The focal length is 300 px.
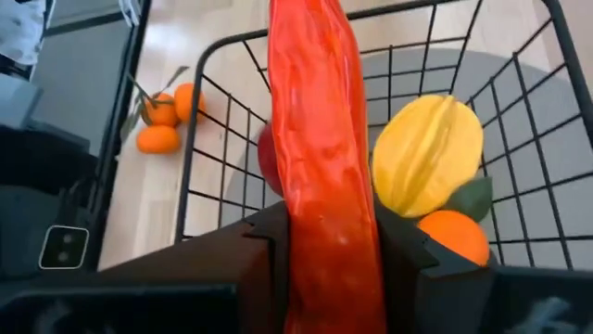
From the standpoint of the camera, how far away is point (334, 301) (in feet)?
0.256

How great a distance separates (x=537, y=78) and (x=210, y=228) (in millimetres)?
350

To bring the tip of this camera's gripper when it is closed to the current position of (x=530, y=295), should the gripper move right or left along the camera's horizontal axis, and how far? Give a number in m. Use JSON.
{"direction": "right", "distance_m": 0.020}

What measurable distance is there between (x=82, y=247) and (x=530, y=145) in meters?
0.465

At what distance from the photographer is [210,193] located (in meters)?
0.335

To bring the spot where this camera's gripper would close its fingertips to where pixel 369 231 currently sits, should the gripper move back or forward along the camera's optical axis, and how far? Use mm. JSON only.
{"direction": "back", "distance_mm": 29}

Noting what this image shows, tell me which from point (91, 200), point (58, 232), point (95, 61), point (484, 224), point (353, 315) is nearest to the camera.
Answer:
point (353, 315)

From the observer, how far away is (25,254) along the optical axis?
30.1cm

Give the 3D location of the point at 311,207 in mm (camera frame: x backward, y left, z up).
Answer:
(-83, -4, -11)

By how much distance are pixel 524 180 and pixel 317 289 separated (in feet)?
0.846

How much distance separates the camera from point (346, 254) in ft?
0.259

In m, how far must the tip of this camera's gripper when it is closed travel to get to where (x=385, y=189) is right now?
0.132

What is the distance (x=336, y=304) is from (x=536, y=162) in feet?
0.877

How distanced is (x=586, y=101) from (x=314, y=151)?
0.466 feet

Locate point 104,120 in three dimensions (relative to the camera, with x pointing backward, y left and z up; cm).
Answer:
(-40.5, 26.0, 6.5)

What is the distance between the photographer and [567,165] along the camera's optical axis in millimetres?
248

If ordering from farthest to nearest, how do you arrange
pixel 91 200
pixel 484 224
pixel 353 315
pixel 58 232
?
pixel 91 200, pixel 58 232, pixel 484 224, pixel 353 315

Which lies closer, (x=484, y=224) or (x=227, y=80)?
(x=484, y=224)

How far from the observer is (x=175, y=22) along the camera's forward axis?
0.431 m

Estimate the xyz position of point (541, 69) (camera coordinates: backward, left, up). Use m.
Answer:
(-0.275, -0.227, 0.092)

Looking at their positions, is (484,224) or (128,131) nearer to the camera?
(484,224)

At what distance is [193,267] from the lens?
0.050 m

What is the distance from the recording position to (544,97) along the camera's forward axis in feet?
0.871

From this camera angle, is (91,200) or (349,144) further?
(91,200)

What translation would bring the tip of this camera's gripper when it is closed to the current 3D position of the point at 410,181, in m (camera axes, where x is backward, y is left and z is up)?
(-0.107, -0.071, 0.009)

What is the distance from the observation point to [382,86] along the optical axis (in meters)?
0.309

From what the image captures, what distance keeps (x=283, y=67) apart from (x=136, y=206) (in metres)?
0.334
